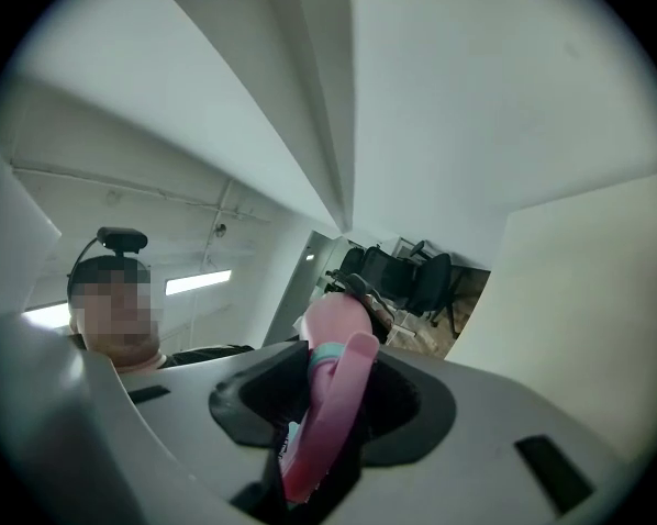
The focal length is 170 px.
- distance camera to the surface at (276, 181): 105.8 centimeters
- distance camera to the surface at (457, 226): 73.8 centimeters
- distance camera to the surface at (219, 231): 203.8 centimeters
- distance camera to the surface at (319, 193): 93.4 centimeters
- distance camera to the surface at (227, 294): 370.3 centimeters
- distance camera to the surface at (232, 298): 395.2 centimeters
